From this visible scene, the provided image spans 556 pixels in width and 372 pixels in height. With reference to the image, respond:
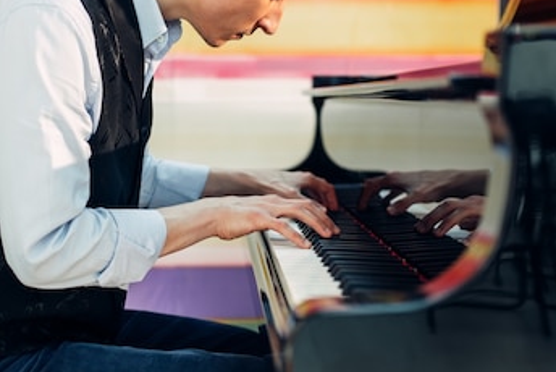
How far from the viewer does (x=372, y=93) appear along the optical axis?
150 centimetres

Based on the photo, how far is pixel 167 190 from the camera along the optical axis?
1894 mm

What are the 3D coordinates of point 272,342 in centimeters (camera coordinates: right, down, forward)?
(-1, 21, 114)

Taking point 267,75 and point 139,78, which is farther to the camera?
point 267,75

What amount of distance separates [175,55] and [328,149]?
0.91 meters

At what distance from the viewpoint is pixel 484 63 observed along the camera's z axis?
1.00 m

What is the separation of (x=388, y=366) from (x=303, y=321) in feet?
0.38

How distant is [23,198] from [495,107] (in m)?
0.63

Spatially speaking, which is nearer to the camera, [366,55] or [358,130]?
[358,130]

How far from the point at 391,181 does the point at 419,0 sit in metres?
1.24

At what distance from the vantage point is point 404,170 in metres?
1.52

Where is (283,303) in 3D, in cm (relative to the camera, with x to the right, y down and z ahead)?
(1, 15, 110)

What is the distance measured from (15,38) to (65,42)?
7 centimetres

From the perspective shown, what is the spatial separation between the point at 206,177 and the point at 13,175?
0.78m

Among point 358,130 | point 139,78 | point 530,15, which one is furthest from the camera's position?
point 530,15

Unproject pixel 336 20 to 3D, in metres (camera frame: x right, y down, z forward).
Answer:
(0.19, -0.53, 2.68)

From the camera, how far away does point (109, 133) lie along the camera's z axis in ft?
4.30

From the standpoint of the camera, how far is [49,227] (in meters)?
1.14

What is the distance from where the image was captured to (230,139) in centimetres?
269

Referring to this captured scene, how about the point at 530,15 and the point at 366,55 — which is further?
the point at 366,55

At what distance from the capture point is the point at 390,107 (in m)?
1.44

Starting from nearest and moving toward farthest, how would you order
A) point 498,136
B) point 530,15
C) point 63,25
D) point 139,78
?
point 498,136, point 63,25, point 139,78, point 530,15

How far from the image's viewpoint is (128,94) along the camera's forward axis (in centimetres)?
135
